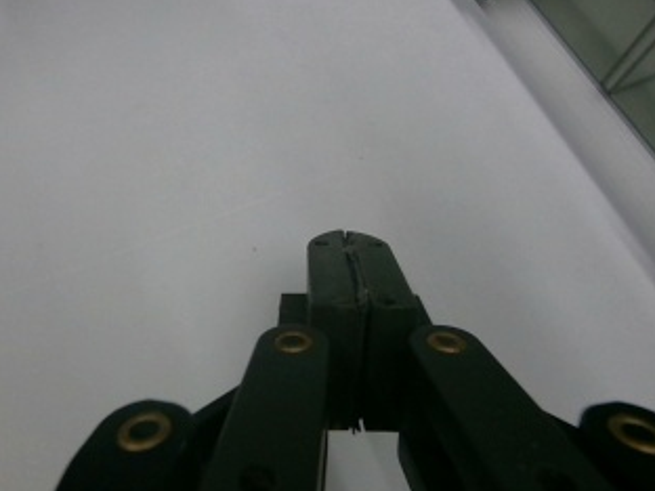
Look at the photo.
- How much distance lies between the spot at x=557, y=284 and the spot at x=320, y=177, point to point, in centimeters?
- 7.2 cm
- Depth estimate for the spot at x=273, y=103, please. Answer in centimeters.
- 14.5 cm
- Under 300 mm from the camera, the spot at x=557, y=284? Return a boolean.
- true
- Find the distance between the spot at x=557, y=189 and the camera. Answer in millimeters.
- 135 mm
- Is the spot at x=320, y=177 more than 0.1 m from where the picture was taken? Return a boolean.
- true
